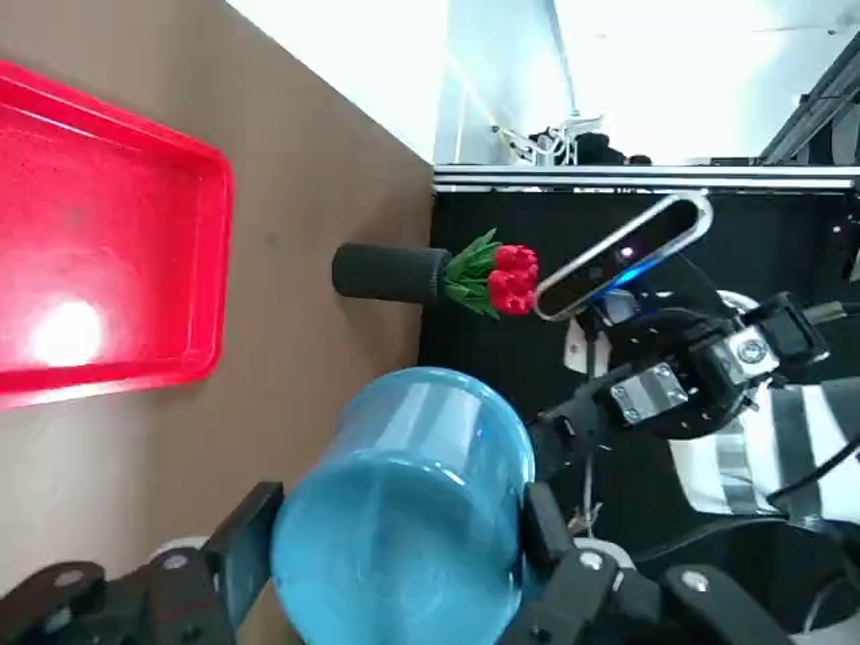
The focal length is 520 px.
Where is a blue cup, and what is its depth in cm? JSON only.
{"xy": [395, 540], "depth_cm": 12.5}
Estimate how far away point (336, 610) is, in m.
0.130
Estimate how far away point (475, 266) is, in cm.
84.8
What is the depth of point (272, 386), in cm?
78.0
